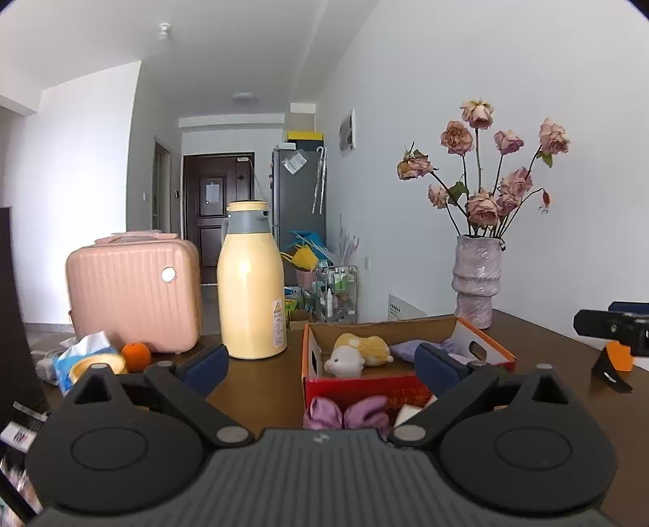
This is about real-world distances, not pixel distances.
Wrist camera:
**Question:** Calculate the distance from the spot at (261, 270) to the spot at (388, 94).
**Answer:** 1.52 meters.

**Question:** Calculate the distance from the spot at (101, 155) to the spot at (77, 350).
**Answer:** 2.63 meters.

**Question:** Calculate the distance from the spot at (114, 186) to the spot at (284, 63).
**Answer:** 2.04 meters.

**Question:** How far does the spot at (261, 270) lie from the point of view of this shot?
**Answer:** 0.56 meters.

**Question:** How much distance separates the camera from the spot at (388, 94)?
**Answer:** 1.55 meters.

**Question:** I want to know how far the spot at (114, 186) is from the camera.
**Answer:** 2.17 meters.

**Question:** What distance separates the spot at (109, 113) from the camera?
**Answer:** 2.03 meters.

